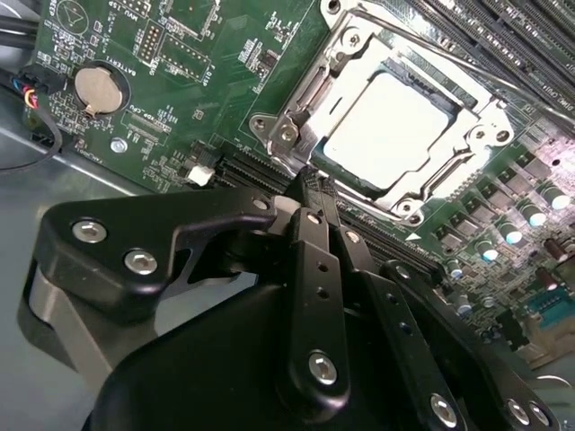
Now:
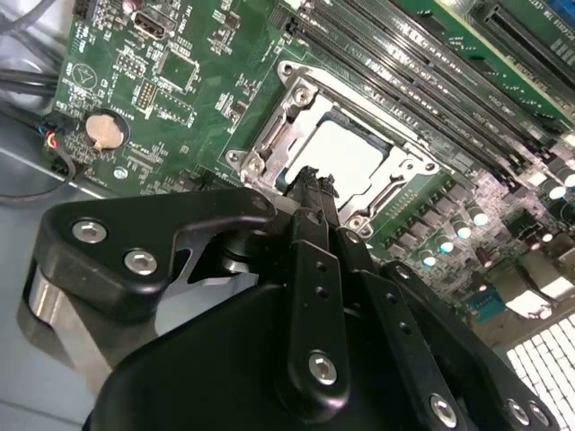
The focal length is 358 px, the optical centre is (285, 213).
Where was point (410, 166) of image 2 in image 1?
[480, 134]
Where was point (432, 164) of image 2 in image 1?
[506, 132]
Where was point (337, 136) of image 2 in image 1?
[392, 95]
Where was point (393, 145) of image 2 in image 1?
[461, 106]
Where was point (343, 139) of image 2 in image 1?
[400, 98]
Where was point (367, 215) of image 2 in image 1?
[420, 197]
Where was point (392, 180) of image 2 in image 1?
[455, 152]
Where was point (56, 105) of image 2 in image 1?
[37, 57]
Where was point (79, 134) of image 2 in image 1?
[67, 95]
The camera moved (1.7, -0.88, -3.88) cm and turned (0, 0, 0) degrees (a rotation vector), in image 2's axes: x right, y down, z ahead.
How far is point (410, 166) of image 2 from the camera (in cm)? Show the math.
Match in image 1: (480, 134)
Lens distortion: small
Corrected for the turn = (480, 134) rotated by (0, 0, 0) degrees = (480, 134)
Parallax in x = 480 - 410 = 70 px
Pixels from centre = 480 - 285 = 195 px
Depth = (focal length * move right - pixels from centre * move ahead) / parallax = (358 * 1.7 - 195 * (-3.88)) / 70 = (608.6 - (-756.6)) / 70 = 1365.2 / 70 = 19.5 cm
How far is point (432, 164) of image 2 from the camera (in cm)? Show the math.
Match in image 1: (506, 132)
Lens distortion: small
Corrected for the turn = (506, 132) rotated by (0, 0, 0) degrees = (506, 132)
Parallax in x = 506 - 432 = 74 px
Pixels from centre = 506 - 285 = 221 px
Depth = (focal length * move right - pixels from centre * move ahead) / parallax = (358 * 1.7 - 221 * (-3.88)) / 74 = (608.6 - (-857.48)) / 74 = 1466.08 / 74 = 19.8 cm
